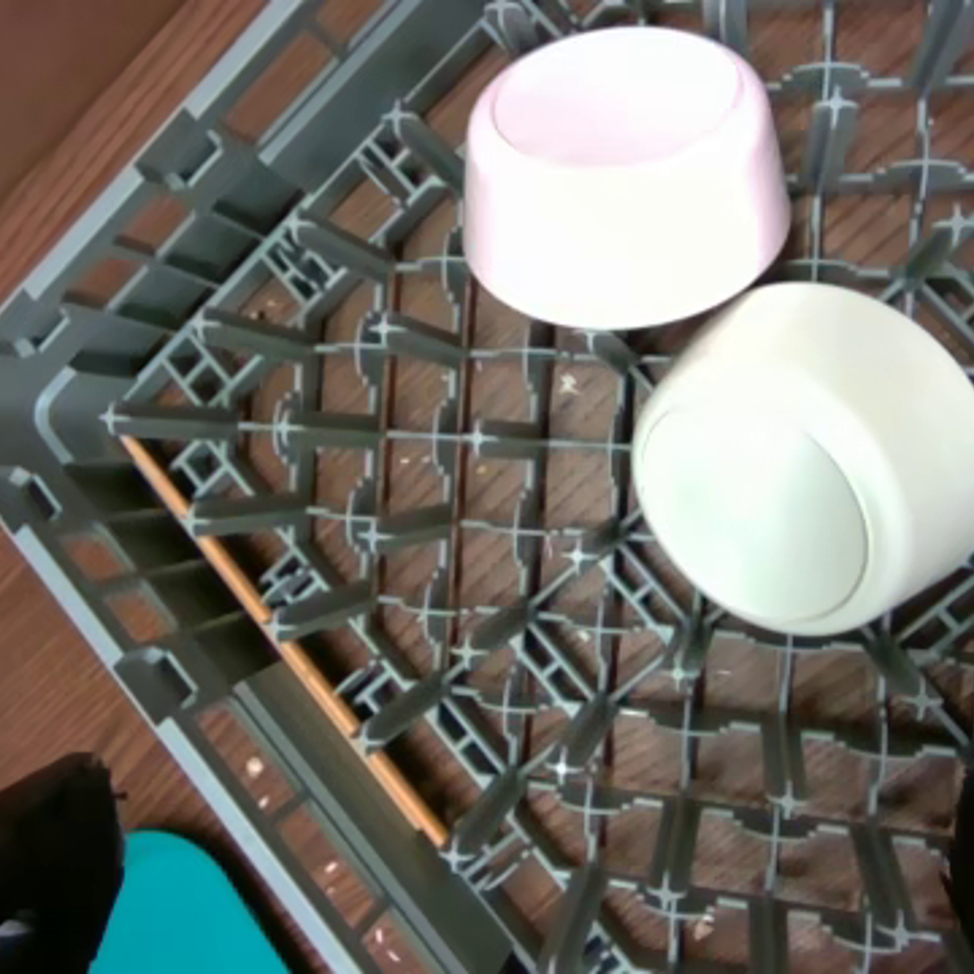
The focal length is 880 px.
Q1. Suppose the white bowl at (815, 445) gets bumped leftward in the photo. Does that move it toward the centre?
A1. yes

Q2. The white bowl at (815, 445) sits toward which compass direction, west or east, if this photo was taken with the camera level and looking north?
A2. east

